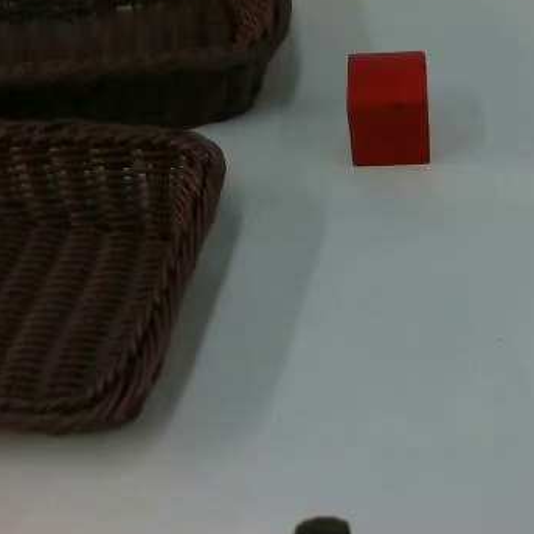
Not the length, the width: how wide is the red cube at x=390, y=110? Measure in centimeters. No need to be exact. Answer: 5 cm
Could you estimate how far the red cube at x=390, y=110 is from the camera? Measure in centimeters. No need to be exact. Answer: 56 cm
